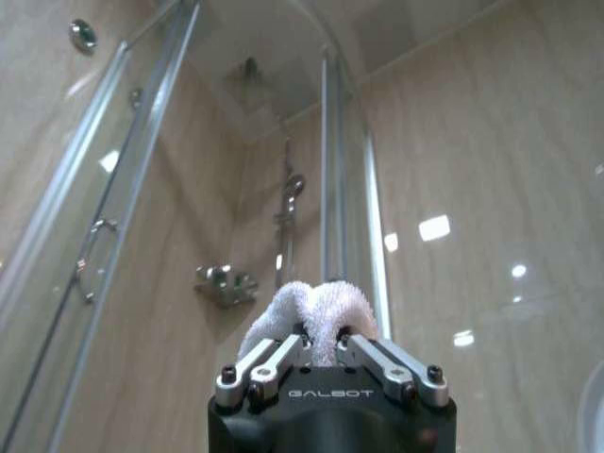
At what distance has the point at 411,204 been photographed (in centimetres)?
132.0

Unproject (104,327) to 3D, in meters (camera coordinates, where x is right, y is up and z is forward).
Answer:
(-0.674, -0.258, 1.030)

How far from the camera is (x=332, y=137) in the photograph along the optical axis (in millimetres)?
1098

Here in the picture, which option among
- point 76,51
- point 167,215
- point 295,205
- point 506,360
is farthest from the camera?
point 295,205

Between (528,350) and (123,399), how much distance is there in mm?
1332

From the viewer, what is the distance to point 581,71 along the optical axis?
1185mm

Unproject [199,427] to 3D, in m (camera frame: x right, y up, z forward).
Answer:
(-0.454, -0.661, 1.323)

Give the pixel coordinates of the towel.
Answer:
[316,308]

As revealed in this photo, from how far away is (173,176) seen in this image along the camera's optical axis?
57.30 inches

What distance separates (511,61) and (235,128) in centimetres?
148.1

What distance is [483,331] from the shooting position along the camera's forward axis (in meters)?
0.998

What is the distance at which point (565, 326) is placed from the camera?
35.48 inches

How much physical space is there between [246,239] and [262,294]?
324 millimetres

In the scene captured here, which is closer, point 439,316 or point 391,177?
point 439,316

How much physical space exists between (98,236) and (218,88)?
120.5 cm

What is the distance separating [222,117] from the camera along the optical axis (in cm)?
186.2

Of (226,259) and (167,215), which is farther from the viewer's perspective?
(226,259)

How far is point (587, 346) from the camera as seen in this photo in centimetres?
86.0
